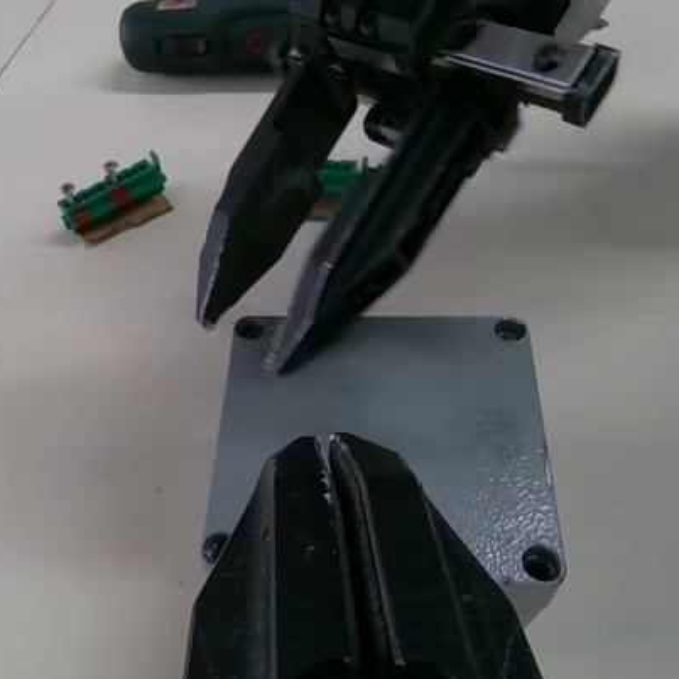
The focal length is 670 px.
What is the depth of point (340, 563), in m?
0.066
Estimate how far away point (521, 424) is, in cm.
14.1
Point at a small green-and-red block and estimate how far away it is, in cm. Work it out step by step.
Position in the image: (112, 190)
Endpoints: (61, 215), (159, 166)
Span in pixels = sqrt((159 - 61)^2 + (215 - 166)^2) = 110 px
True span: about 4.8 cm
Distance from the camera = focal length * true span / span in pixels = 670 * 4.8 / 110 = 29.2 cm
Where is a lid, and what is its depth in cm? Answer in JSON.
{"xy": [448, 424], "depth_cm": 14.1}
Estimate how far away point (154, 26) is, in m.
0.330
